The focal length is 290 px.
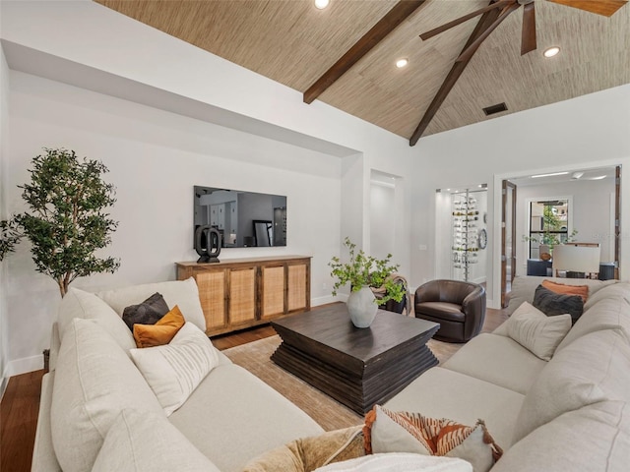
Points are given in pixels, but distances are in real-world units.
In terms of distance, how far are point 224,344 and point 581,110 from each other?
6.02m

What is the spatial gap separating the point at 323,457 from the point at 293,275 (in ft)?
11.6

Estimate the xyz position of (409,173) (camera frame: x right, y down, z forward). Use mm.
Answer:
(2078, -1368, 6309)

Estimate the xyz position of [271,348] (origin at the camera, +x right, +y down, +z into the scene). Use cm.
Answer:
(-48, 124, 318)

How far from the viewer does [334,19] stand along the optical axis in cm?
324

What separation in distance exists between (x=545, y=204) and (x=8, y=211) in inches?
400

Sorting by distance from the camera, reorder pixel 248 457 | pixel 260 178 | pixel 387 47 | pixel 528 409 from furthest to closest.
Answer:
pixel 260 178
pixel 387 47
pixel 248 457
pixel 528 409

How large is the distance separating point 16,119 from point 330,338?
351 cm

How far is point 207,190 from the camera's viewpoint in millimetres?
3869

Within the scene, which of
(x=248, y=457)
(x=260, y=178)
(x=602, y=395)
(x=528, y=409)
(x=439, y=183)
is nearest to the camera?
(x=602, y=395)

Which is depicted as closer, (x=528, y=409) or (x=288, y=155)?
(x=528, y=409)

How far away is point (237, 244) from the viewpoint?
165 inches

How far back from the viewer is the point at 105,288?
3164 millimetres

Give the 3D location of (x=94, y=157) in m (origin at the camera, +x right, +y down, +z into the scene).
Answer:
(-2.37, -0.84, 3.09)

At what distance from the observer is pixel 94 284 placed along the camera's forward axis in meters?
3.10

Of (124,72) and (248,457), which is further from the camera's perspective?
(124,72)

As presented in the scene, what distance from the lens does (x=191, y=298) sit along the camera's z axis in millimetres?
2234

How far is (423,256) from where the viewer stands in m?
6.19

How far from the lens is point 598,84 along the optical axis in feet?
13.4

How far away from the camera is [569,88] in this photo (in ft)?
13.9

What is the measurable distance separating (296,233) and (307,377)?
9.19 ft

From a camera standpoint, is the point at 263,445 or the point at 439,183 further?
the point at 439,183

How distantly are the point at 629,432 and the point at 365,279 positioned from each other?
1958 mm
